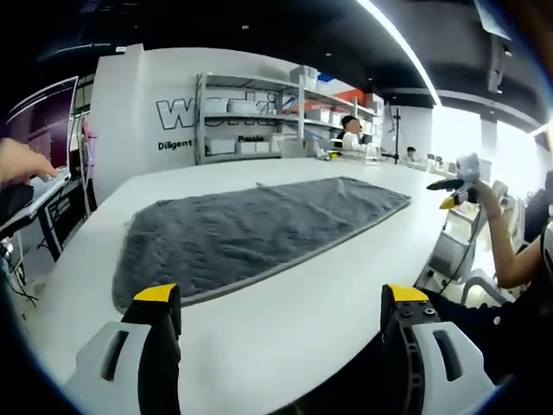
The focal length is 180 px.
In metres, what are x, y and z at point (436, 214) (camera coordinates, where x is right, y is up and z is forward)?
(0.438, -0.020, 0.371)

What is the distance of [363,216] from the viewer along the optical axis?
34.4 cm

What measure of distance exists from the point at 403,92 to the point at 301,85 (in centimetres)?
394.8

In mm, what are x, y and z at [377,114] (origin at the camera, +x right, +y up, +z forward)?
(2573, 2456, 3900)

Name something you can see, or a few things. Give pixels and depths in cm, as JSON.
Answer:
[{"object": "long grey towel", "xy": [259, 230], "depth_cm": 28.3}, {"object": "white table", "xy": [303, 320], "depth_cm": 14.0}]

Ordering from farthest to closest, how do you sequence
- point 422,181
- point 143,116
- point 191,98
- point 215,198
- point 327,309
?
point 191,98, point 143,116, point 422,181, point 215,198, point 327,309

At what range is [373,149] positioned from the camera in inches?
52.08

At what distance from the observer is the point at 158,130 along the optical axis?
2034 millimetres

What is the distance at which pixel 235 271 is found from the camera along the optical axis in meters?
0.193

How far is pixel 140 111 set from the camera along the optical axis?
173.7 cm

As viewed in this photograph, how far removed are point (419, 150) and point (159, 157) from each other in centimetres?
659.6

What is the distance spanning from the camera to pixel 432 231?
286mm

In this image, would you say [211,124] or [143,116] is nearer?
[143,116]

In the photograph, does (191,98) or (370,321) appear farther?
(191,98)

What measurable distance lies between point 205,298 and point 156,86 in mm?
2981

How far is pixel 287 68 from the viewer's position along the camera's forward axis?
286.7 cm

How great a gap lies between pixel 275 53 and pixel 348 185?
329.5 cm

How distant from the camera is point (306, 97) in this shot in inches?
121.12
